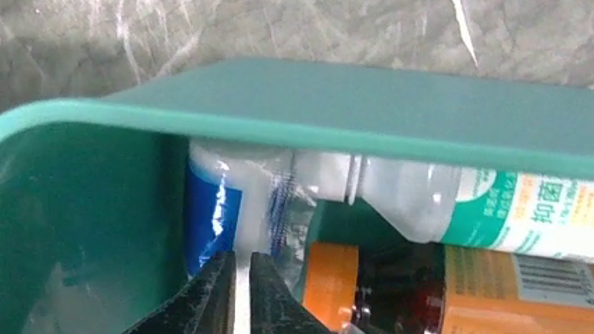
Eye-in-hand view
1. how far the amber bottle at <475, 313> from gripper fingers
61 mm
2. how far the blue-and-white packet at <223, 209> from gripper fingers
22 mm
3. how far the white bottle at <515, 209> from gripper fingers
67 mm
